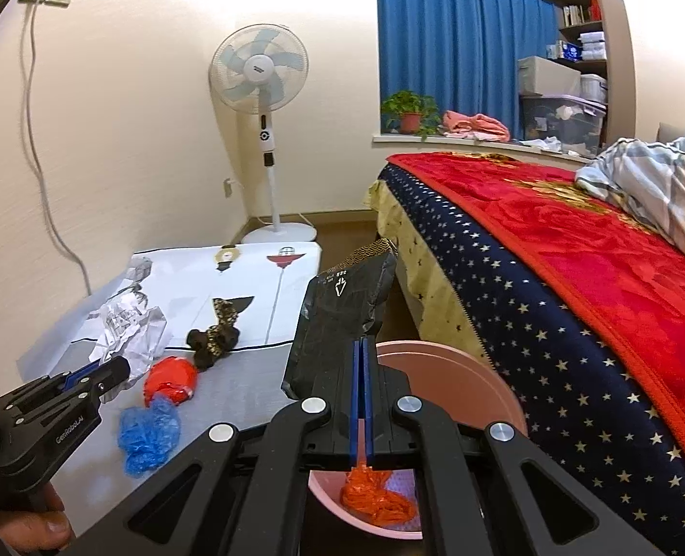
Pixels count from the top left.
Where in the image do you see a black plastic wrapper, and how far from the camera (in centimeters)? x=345, y=316, 14.6 centimeters
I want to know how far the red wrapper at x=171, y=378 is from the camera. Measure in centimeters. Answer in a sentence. Seen from the camera, the red wrapper at x=171, y=378 lies at a depth of 29.7 centimeters.
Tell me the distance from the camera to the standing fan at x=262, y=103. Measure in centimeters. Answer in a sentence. In camera coordinates, the standing fan at x=262, y=103 has a depth of 115.7 centimeters.
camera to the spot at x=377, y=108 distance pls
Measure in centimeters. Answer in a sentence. Measured from the camera, the spot at x=377, y=108 is 141.0 centimeters away.
